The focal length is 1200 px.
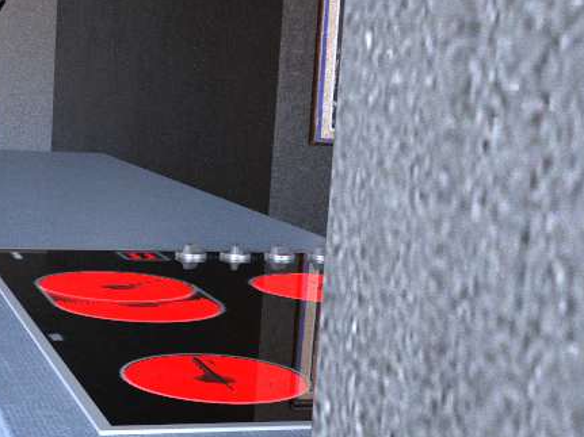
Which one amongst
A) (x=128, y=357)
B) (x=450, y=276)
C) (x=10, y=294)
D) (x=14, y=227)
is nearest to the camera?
(x=450, y=276)

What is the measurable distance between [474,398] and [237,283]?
3.80ft

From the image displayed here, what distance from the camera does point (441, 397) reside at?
208mm

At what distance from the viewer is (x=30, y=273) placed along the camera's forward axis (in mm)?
1313

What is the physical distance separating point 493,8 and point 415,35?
3 cm

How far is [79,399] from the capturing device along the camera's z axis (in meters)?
0.83

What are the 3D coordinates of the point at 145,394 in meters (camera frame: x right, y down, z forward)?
(-0.11, 0.13, 0.86)

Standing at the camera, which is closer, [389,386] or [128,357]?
[389,386]

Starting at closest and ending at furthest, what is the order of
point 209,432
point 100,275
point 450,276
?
point 450,276
point 209,432
point 100,275

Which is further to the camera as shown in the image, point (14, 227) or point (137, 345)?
point (14, 227)

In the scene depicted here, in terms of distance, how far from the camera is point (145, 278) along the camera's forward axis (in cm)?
134

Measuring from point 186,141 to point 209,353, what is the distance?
6.07m

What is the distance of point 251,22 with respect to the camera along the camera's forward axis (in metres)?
6.01

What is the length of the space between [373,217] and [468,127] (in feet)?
0.12

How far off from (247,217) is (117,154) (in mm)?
6751

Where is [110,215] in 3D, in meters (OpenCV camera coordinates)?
(-0.29, 0.00, 1.90)

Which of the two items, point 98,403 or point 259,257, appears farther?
point 259,257

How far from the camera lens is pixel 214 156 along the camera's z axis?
6509mm

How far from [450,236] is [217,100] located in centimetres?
633

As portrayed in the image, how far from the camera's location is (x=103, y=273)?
1347 mm

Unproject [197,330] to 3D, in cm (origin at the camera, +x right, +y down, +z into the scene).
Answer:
(-9, 10, 109)

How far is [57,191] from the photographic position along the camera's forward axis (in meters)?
2.21

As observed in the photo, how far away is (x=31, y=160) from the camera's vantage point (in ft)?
9.38
